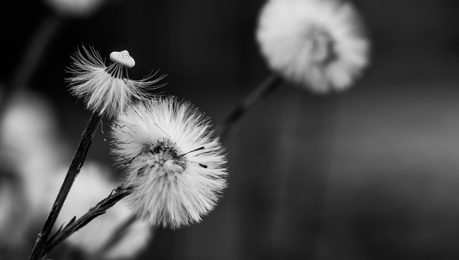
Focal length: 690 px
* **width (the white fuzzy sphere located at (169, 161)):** 3.8 cm
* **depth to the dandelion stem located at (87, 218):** 18.0 cm
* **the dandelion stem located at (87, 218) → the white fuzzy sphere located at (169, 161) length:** 3.4 cm
